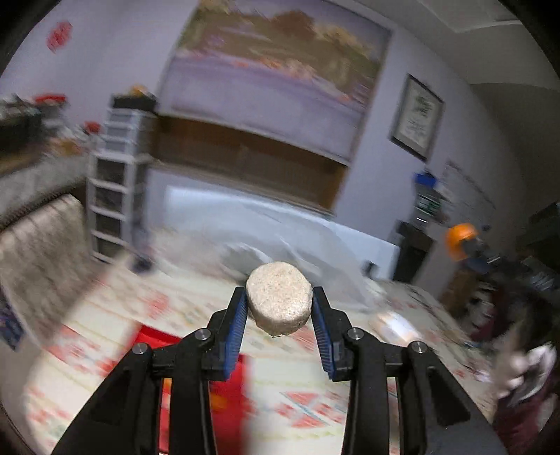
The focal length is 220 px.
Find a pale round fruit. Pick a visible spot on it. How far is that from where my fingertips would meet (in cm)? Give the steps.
Where the fingertips would meet: pixel (278, 292), depth ≈ 13.1 cm
Pale round fruit: pixel (279, 291), depth ≈ 10.3 cm
Forward = object depth − fingertip depth = 10.3 − 13.1 = -2.8 cm
Right of the fingertips ≈ 0.0 cm
Down from the fingertips ≈ -0.8 cm
Distance = √(forward² + right² + down²) = √((-2.8)² + 0.0² + (-0.8)²) = 2.9 cm
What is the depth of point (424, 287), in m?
2.132
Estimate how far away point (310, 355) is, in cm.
44.2
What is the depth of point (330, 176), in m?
1.636
